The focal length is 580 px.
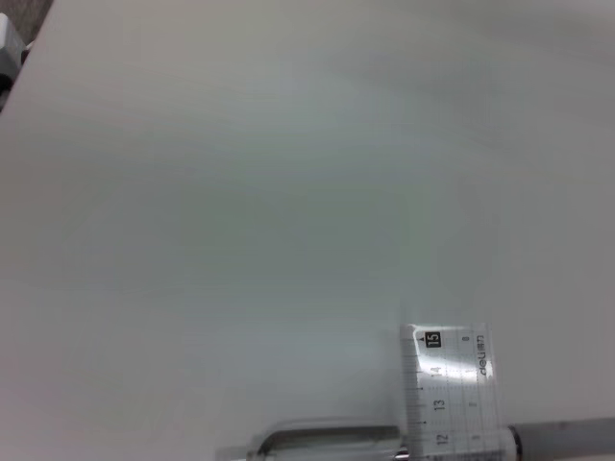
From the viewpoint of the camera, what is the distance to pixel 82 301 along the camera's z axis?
193 millimetres

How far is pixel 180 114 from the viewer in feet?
0.716

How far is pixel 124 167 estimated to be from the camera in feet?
0.687

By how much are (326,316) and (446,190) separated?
0.066 metres

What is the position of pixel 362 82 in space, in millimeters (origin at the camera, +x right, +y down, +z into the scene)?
(19, -59, 231)

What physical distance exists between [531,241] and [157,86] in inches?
5.91

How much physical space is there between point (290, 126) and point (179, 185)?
0.047m

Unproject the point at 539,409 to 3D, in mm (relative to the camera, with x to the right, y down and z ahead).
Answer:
(73, 58, 191)

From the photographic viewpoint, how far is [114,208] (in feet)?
0.669

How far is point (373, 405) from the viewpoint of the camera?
187 millimetres

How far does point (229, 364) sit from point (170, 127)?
90 mm

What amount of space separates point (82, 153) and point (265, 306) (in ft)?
0.284

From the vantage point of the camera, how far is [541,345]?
0.652 feet

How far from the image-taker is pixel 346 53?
9.24 inches

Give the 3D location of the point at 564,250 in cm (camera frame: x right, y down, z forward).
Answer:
(9.0, 0.7, 21.1)

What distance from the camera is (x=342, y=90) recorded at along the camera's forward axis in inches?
9.01

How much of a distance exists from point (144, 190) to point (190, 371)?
6.6 cm

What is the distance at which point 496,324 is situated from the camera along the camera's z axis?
20.0 cm
